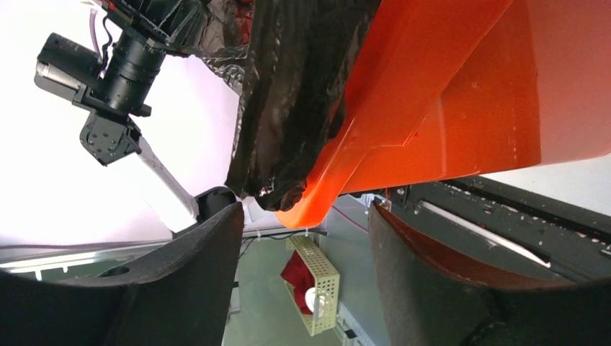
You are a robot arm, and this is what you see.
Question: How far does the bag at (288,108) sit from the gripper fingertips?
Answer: My estimate: 6 centimeters.

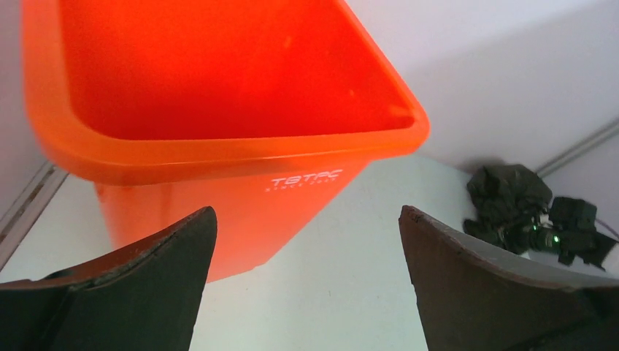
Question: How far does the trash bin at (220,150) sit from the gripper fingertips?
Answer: My estimate: 7 centimeters.

